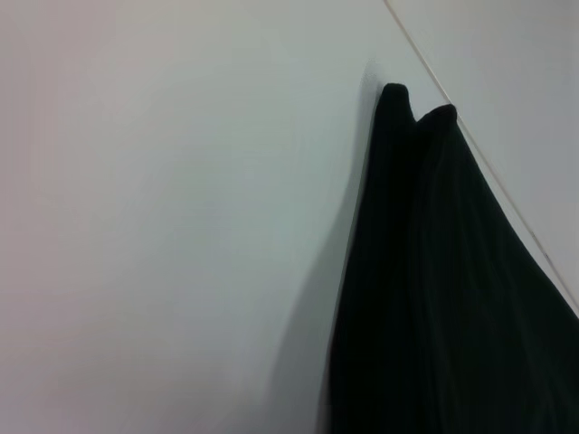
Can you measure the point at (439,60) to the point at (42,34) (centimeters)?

26.1cm.

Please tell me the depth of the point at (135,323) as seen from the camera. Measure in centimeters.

14.4cm.

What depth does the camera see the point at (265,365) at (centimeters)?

17.7cm.

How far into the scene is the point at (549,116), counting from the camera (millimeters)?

532mm.

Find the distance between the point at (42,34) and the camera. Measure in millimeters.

140mm.

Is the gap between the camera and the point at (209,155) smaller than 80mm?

No.

